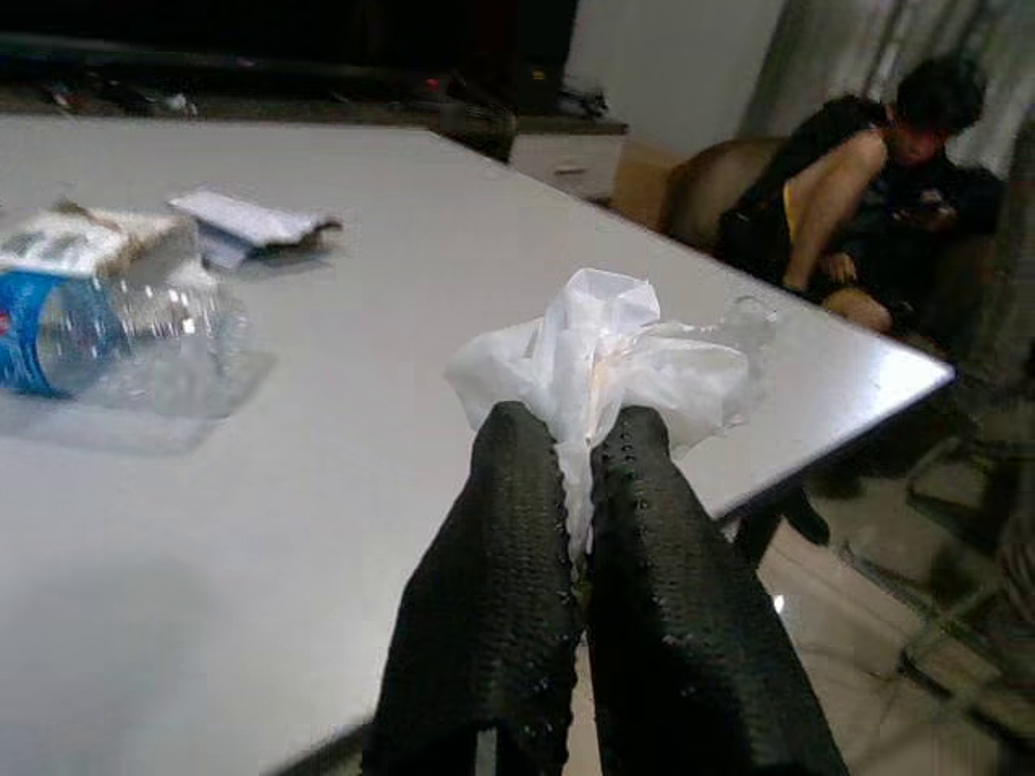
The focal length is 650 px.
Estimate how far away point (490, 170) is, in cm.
76.1
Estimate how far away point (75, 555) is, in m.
0.208
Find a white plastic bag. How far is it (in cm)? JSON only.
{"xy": [599, 356], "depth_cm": 9.7}
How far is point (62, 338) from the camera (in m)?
0.257
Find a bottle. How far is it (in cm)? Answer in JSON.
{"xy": [99, 340], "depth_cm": 26.1}
